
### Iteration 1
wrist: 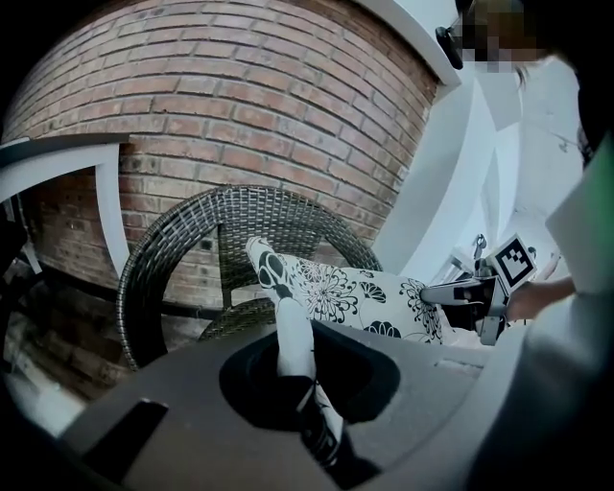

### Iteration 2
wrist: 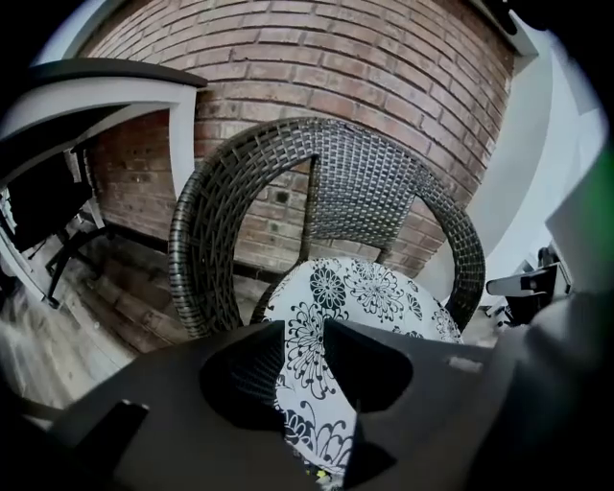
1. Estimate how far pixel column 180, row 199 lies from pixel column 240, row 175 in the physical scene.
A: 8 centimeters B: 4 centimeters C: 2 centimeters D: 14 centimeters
A
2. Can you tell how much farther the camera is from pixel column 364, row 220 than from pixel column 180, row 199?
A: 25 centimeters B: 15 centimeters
A
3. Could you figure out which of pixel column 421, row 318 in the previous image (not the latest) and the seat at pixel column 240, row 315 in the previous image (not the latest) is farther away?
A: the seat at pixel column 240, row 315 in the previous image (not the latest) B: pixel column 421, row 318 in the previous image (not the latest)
A
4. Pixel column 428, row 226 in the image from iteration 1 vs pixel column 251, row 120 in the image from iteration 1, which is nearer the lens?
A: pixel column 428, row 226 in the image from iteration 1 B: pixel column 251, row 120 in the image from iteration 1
B
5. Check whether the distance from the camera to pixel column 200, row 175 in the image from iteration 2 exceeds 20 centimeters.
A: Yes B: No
B
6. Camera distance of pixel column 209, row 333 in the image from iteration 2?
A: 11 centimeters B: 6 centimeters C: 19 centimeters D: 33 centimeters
A
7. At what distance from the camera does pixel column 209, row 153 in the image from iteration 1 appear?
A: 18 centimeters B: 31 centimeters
B
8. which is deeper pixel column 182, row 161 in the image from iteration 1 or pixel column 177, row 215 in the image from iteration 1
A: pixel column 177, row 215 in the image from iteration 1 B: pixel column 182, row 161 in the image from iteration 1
B
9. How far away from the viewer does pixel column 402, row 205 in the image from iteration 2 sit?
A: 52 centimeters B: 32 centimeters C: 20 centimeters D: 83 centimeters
B
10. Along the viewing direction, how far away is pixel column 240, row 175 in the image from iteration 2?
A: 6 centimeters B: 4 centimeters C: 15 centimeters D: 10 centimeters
C
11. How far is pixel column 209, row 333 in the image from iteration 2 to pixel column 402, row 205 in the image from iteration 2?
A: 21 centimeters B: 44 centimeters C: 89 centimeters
B
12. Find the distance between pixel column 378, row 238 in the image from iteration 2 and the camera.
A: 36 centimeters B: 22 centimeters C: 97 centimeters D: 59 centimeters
A
